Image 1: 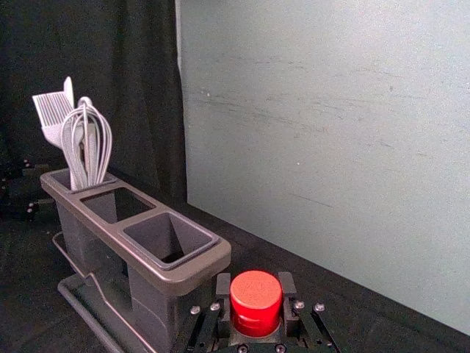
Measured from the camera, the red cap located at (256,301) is 13 centimetres away.
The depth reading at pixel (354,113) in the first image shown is 65 centimetres.
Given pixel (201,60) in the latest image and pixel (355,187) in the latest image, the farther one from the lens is pixel (201,60) in the latest image.
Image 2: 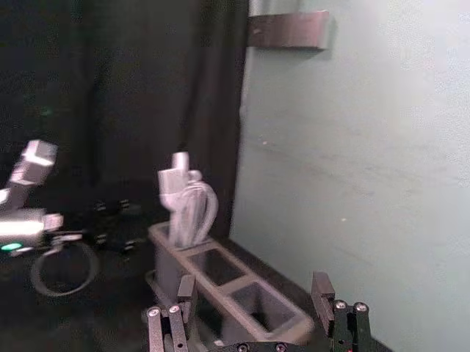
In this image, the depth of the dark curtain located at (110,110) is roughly 84 centimetres.
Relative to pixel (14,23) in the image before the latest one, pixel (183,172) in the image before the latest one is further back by 39 centimetres.
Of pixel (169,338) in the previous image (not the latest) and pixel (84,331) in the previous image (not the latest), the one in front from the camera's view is pixel (169,338) in the previous image (not the latest).
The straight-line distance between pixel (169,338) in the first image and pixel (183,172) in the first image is 87 centimetres.
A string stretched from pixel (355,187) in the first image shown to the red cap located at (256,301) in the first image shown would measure 64 centimetres.
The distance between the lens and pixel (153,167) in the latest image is 99 centimetres.
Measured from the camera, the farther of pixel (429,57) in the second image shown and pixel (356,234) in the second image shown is pixel (356,234) in the second image shown.
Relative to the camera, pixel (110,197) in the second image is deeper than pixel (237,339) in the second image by 56 centimetres.
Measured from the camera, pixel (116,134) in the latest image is 88 centimetres away.
